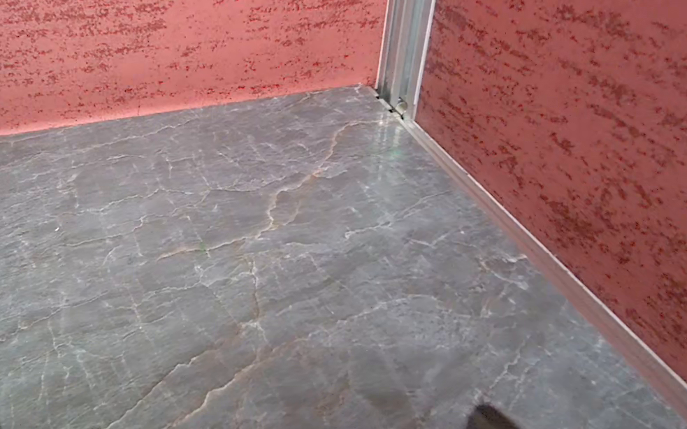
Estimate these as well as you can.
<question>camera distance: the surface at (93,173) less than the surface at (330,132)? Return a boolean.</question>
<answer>True</answer>
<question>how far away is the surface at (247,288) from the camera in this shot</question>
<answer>Approx. 27.5 cm</answer>
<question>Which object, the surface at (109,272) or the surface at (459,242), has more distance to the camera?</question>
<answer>The surface at (459,242)</answer>
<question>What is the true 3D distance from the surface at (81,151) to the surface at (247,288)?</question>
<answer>Approx. 20.8 cm</answer>
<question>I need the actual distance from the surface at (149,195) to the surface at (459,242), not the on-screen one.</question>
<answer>Approx. 21.5 cm</answer>
